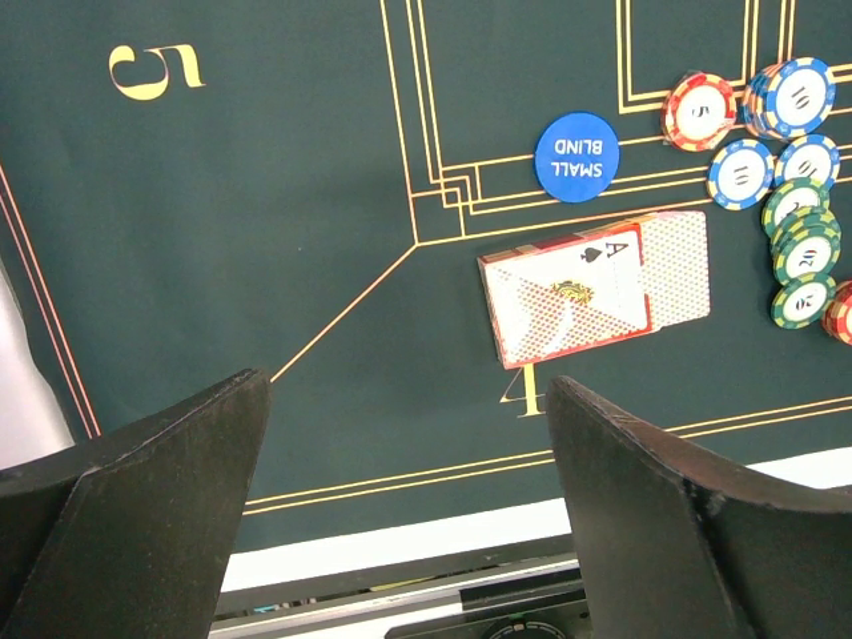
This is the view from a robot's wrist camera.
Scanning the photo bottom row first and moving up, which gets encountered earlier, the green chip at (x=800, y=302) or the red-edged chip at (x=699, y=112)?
The green chip
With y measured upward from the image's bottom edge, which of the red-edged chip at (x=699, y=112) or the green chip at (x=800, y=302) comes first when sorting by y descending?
The red-edged chip
